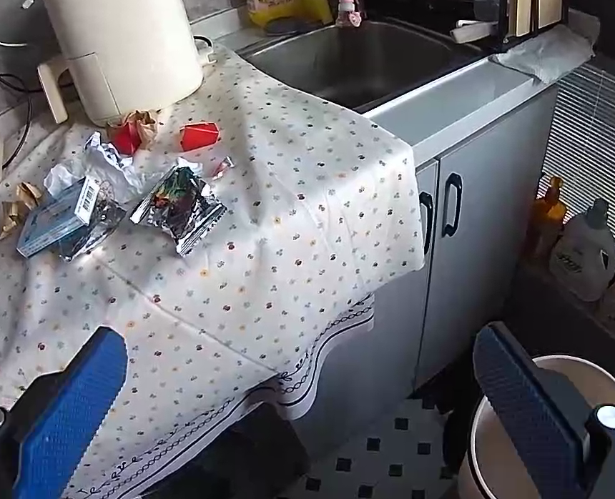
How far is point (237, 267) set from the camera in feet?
1.426

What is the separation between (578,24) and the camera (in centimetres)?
62.1

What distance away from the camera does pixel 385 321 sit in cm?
75.0

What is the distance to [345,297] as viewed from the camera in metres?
0.545

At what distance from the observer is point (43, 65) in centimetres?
56.9

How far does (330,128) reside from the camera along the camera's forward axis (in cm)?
52.1

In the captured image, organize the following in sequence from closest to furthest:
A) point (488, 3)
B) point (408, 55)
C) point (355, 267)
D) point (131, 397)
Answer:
point (131, 397)
point (355, 267)
point (488, 3)
point (408, 55)

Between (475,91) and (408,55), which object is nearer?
(475,91)

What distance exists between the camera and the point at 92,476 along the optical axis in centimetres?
46.5

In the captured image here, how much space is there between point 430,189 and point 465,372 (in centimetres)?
83.7

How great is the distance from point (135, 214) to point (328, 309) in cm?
25.3

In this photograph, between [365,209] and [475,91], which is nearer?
[365,209]

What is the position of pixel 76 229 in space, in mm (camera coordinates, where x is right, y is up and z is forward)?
(-247, 16, 425)

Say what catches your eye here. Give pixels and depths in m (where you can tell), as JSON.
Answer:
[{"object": "bin", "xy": [578, 377]}, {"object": "sink", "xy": [356, 63], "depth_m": 0.836}]

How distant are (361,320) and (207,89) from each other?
0.431m

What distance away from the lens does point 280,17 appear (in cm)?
82.4

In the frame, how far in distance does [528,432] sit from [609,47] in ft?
2.766

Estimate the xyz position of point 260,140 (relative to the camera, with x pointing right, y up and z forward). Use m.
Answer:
(-0.057, 0.131, 0.519)
